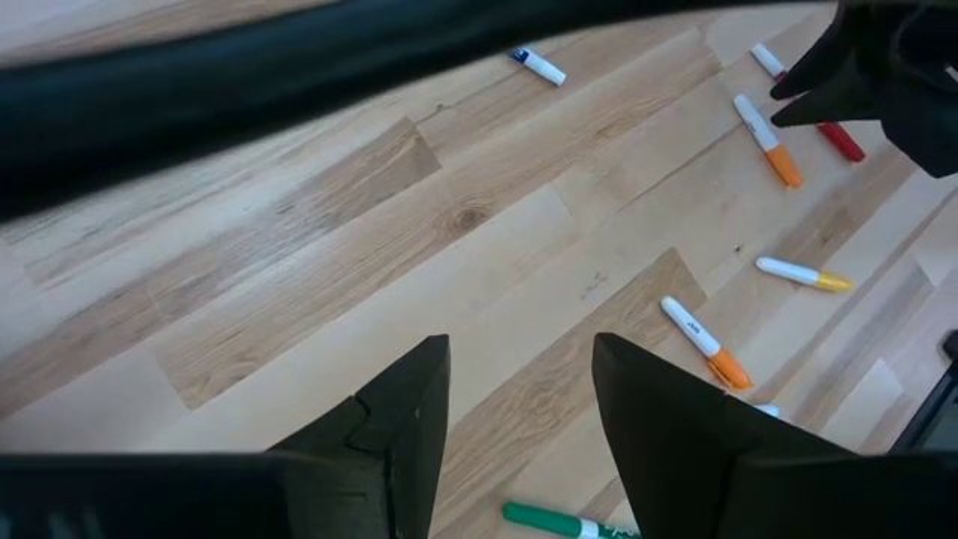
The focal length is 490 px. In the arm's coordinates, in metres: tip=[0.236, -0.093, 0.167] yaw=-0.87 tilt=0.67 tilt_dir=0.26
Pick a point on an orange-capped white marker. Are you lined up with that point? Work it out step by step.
Orange-capped white marker: pixel (723, 364)
Where the gripper would land, going straight down: (402, 381)
Gap right in the picture ~ 0.216 m
Gap up in the picture ~ 0.011 m
Picture right, in the arm's axes = (cos(yaw), sin(yaw)) = (cos(-0.87), sin(-0.87)) = (0.645, -0.764)
Picture up, in the arm's axes = (-sin(yaw), cos(yaw)) = (0.764, 0.645)
Move = gap right * picture right + gap up * picture up = 0.216 * (0.645, -0.764) + 0.011 * (0.764, 0.645) = (0.148, -0.158) m
Goal = tip + move = (0.236, -0.093) + (0.148, -0.158) = (0.384, -0.251) m
Distance to move = sqrt(0.148**2 + (-0.158)**2) = 0.216 m
Lined up (within 0.02 m)? 0.216 >= 0.02, so no
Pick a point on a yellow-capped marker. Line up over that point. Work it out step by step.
Yellow-capped marker: pixel (786, 270)
Where the gripper would land, going straight down: (402, 381)
Gap right in the picture ~ 0.285 m
Gap up in the picture ~ 0.082 m
Picture right, in the arm's axes = (cos(yaw), sin(yaw)) = (cos(-0.87), sin(-0.87)) = (0.645, -0.764)
Picture up, in the arm's axes = (-sin(yaw), cos(yaw)) = (0.764, 0.645)
Move = gap right * picture right + gap up * picture up = 0.285 * (0.645, -0.764) + 0.082 * (0.764, 0.645) = (0.246, -0.165) m
Goal = tip + move = (0.236, -0.093) + (0.246, -0.165) = (0.482, -0.258) m
Distance to move = sqrt(0.246**2 + (-0.165)**2) = 0.296 m
Lined up before moving (within 0.02 m)? 0.296 >= 0.02, so no
